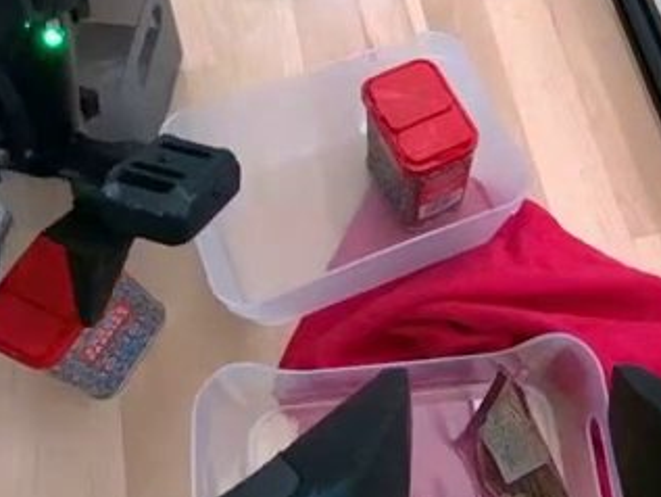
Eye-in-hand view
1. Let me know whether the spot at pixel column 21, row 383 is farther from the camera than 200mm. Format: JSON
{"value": true}
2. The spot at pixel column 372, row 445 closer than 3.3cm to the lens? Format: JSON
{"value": false}
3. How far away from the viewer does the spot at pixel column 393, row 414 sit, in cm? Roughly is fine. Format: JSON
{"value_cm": 9}
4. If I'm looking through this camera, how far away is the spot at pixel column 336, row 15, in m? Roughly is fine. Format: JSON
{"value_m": 0.52}
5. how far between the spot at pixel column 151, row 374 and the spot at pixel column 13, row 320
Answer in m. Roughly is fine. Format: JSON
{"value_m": 0.09}
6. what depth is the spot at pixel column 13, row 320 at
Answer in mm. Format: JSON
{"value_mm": 355}
